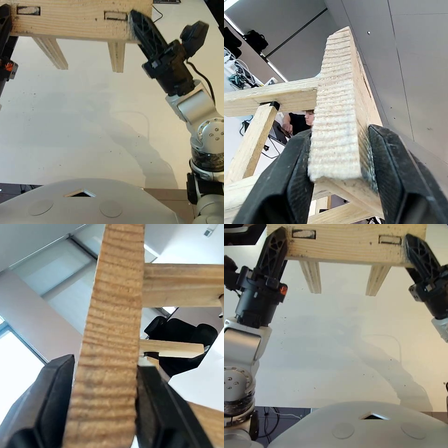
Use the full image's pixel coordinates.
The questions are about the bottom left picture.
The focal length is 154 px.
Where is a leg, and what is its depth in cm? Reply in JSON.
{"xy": [199, 284], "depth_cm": 11.8}
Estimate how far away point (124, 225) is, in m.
0.108
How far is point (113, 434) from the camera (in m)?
0.065
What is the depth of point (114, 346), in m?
0.079
